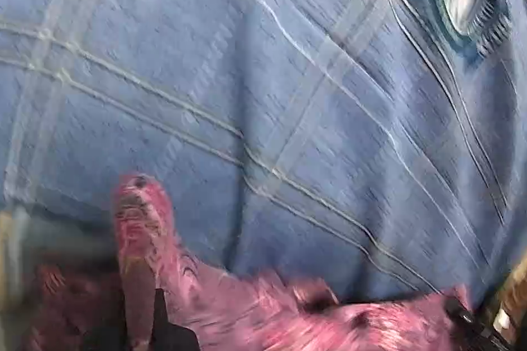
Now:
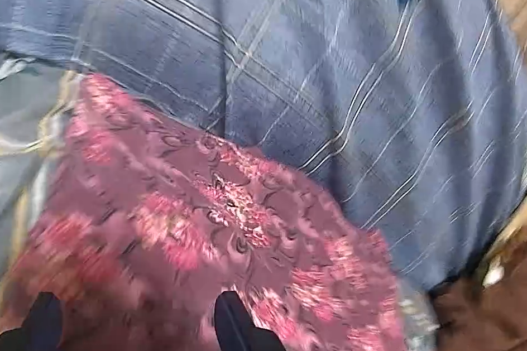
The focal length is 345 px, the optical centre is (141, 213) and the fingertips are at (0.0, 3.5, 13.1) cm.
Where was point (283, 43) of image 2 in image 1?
[330, 150]
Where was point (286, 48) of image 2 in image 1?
[332, 158]
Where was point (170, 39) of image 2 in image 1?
[158, 165]
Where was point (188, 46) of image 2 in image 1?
[187, 174]
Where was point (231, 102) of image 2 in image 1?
[247, 239]
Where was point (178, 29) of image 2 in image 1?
[172, 151]
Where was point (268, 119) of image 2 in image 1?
[295, 248]
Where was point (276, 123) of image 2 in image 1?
[304, 249]
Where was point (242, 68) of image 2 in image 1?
[269, 197]
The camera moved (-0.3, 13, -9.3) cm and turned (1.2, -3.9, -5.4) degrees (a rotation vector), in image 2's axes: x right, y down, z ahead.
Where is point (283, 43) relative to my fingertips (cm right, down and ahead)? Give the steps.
Match in image 1: (330, 150)
Lens distortion: too large to triangulate
Depth ≈ 25.9 cm
Right of the camera ≈ 12.6 cm
Down from the camera ≈ -15.1 cm
From the fingertips = (right, down, depth) − fingertips = (12.6, -15.1, 25.9) − (0.0, 3.5, 13.1) = (12.6, -18.6, 12.8) cm
Would the fingertips close on that exact spot? no
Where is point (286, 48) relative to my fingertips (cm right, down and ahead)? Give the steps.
Match in image 1: (332, 158)
Lens distortion: too large to triangulate
Depth ≈ 26.2 cm
Right of the camera ≈ 13.0 cm
Down from the camera ≈ -14.7 cm
From the fingertips = (right, down, depth) − fingertips = (13.0, -14.7, 26.2) − (0.0, 3.5, 13.1) = (13.0, -18.2, 13.1) cm
Would the fingertips close on that exact spot? no
